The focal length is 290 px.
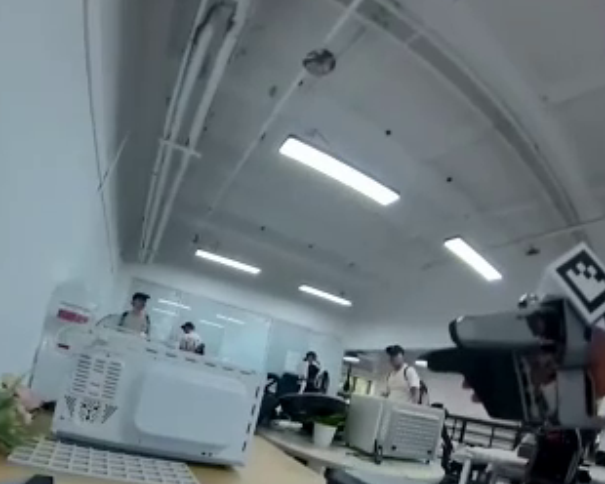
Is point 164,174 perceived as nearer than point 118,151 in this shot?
No

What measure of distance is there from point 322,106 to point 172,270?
365.4 centimetres

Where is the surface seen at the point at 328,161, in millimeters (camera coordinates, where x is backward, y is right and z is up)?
(-2705, 237, 696)

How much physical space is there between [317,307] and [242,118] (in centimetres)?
398.0

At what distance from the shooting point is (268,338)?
5317mm

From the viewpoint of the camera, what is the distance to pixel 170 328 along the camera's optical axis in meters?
4.54

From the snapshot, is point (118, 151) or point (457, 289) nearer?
point (118, 151)

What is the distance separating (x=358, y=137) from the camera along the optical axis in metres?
3.56

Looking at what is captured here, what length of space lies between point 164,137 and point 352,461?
8.614 ft

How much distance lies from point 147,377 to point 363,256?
19.050 ft

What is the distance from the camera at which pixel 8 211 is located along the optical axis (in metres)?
0.71

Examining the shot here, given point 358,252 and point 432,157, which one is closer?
point 432,157

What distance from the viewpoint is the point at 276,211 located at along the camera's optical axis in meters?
5.18

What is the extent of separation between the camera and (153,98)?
9.059 feet

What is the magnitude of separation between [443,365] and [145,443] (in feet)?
1.85

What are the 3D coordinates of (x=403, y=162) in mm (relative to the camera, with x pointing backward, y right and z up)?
(-3803, 1221, 966)

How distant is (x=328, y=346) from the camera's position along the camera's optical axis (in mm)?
5884

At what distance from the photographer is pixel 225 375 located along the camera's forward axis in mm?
592

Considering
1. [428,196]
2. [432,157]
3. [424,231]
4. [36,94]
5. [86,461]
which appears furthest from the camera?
[424,231]

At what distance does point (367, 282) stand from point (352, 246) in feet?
4.14

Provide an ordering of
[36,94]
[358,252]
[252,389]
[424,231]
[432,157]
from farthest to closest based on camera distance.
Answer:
1. [358,252]
2. [424,231]
3. [432,157]
4. [36,94]
5. [252,389]

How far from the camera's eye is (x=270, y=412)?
50.06 inches

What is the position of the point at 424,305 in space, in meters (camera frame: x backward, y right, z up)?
(-5.652, 2.333, -1.084)
